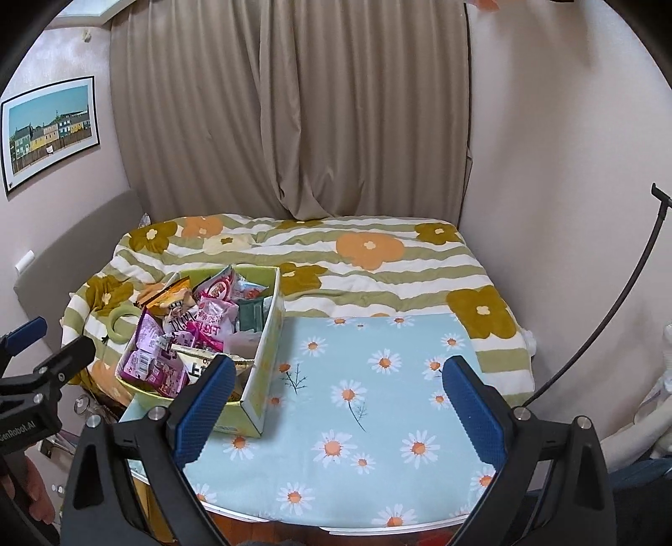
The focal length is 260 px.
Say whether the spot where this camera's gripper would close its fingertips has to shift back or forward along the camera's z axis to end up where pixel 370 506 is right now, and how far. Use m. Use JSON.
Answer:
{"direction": "forward", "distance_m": 0.128}

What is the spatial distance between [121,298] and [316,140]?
4.030 feet

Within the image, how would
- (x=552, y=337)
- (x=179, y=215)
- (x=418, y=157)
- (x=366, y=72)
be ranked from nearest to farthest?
(x=552, y=337), (x=366, y=72), (x=418, y=157), (x=179, y=215)

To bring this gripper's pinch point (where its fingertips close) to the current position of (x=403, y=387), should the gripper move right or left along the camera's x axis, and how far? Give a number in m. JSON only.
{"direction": "right", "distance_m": 0.116}

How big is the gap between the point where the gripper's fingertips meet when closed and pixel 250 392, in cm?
23.4

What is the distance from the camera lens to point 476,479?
0.860ft

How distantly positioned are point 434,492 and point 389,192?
4.852 feet

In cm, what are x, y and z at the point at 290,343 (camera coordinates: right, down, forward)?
(-9.5, 11.6, 51.0)

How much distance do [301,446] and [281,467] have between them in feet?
0.156

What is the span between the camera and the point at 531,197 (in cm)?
74.3

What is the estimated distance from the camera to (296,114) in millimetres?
1022

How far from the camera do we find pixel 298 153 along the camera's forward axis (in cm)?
115.7

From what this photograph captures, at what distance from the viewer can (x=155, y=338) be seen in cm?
32.1

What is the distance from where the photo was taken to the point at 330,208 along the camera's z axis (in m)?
1.444

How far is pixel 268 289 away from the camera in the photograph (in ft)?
1.737

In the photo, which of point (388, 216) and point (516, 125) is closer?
point (516, 125)

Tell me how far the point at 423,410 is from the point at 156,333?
0.451 m

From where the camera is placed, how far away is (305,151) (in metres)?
1.206

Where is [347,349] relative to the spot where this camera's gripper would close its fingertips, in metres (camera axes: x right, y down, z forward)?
(0.019, 0.087, 0.367)

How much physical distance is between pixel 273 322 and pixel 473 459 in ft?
1.329

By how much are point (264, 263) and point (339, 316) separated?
0.445 meters

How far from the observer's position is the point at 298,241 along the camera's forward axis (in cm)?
117.5

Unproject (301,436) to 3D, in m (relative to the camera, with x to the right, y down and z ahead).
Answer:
(-0.056, 0.237, 0.357)

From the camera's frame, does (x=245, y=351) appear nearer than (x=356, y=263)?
Yes

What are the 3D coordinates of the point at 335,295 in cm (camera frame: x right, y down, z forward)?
(-0.4, 3.3, 90.7)

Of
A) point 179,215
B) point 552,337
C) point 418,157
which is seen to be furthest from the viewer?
point 179,215
